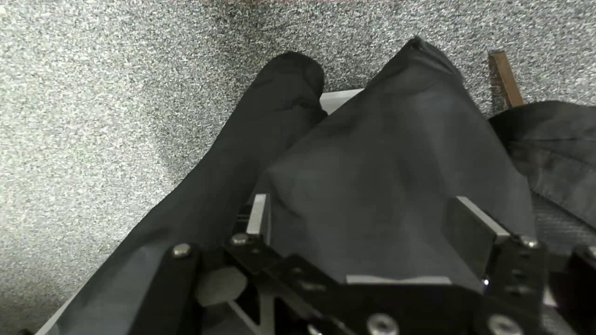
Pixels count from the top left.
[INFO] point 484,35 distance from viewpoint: 741 mm
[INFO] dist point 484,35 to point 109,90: 1015 mm
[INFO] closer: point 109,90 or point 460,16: Point 460,16
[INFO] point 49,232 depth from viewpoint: 1281 mm
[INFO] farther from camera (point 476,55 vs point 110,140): Point 110,140
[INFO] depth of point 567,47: 729 mm
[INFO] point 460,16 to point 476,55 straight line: 102 mm
